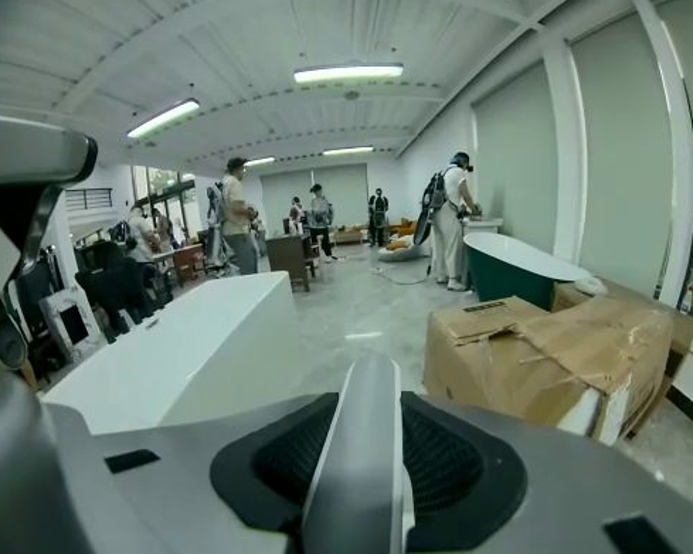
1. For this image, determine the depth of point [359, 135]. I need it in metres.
4.4
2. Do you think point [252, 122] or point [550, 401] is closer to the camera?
point [550, 401]
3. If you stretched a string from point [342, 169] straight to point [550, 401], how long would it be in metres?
5.8
